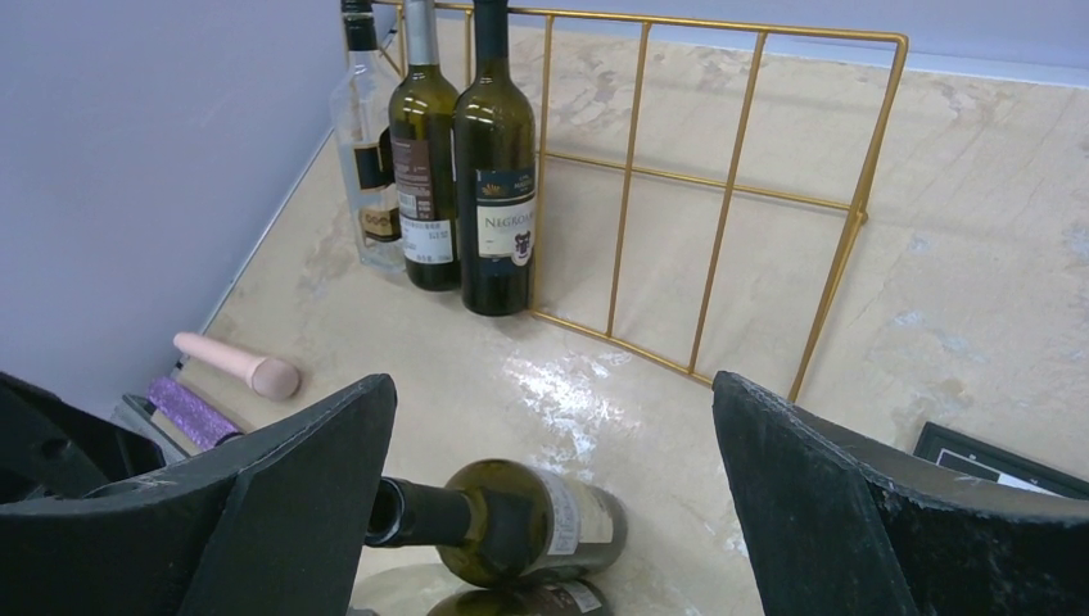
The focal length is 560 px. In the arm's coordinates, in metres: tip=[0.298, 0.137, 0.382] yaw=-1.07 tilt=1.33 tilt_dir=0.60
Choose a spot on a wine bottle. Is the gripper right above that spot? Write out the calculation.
Wine bottle: pixel (493, 114)
Where the gripper would land: (717, 549)
Gap right in the image: about -0.114 m
Gap up in the image: about 0.322 m
Image right, in the arm's axes = (cos(yaw), sin(yaw)) = (cos(-1.07), sin(-1.07)) = (0.480, -0.877)
Image up, in the arm's axes = (-sin(yaw), cos(yaw)) = (0.877, 0.480)
Move = gap right * image right + gap up * image up = -0.114 * (0.480, -0.877) + 0.322 * (0.877, 0.480) = (0.228, 0.255) m
Goal = tip + move = (0.298, 0.137) + (0.228, 0.255) = (0.526, 0.392) m
Length of the move = sqrt(0.228^2 + 0.255^2) = 0.342 m
Lined up (within 0.02 m)? 0.342 >= 0.02, so no
